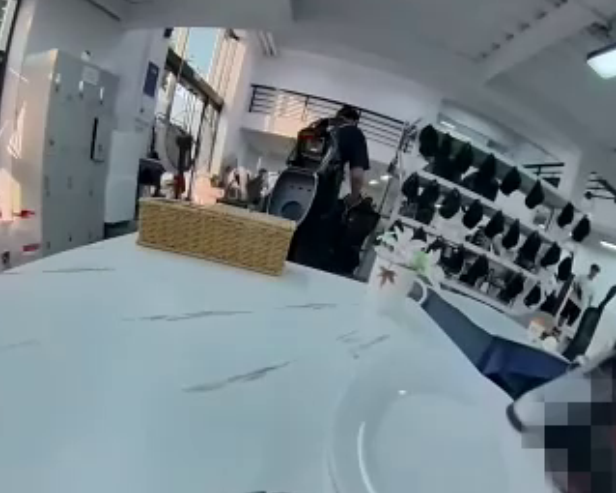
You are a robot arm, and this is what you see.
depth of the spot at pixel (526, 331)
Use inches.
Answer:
57.7
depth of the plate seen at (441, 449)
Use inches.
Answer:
7.7
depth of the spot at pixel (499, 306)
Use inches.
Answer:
108.3
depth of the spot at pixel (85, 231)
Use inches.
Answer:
105.3
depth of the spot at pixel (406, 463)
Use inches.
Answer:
6.7
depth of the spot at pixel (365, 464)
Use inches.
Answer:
6.3
